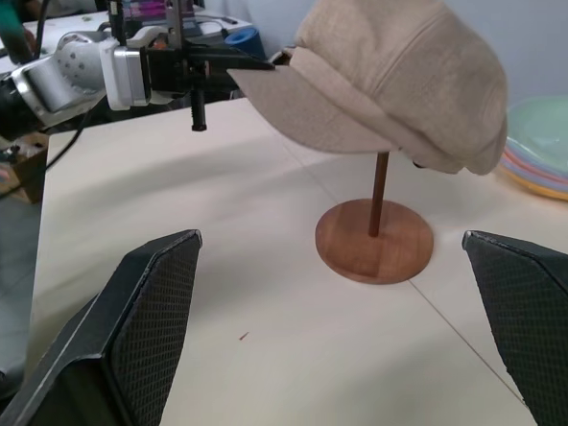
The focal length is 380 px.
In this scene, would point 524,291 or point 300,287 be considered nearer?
point 524,291

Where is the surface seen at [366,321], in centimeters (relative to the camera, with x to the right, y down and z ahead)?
(7.7, 10.3, 35.8)

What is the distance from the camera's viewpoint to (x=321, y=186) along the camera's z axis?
1.755 ft

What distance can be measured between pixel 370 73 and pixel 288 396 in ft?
0.847

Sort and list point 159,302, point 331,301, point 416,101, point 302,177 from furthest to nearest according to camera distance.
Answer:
1. point 302,177
2. point 331,301
3. point 416,101
4. point 159,302

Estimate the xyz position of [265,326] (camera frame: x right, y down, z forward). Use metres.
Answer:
(-0.018, 0.108, 0.358)

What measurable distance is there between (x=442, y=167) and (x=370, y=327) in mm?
160

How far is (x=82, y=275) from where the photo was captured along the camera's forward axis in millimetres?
423

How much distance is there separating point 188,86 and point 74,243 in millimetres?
263

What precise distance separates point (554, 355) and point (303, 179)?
1.596 feet

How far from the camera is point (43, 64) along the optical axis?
33.7 cm

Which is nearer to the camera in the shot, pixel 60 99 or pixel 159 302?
pixel 159 302

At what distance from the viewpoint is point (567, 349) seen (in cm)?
6.7

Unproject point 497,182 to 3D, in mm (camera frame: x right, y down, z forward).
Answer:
(297, -42, 527)

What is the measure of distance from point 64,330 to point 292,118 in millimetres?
267

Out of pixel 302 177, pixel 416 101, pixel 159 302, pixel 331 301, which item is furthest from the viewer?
pixel 302 177

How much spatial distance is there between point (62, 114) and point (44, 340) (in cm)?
22.0

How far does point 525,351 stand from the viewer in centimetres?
7.8

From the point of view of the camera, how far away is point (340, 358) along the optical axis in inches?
13.03

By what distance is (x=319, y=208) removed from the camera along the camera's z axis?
49.4cm

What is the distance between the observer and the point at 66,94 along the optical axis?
13.60 inches

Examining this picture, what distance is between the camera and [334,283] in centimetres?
39.7

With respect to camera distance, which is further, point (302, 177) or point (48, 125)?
point (302, 177)
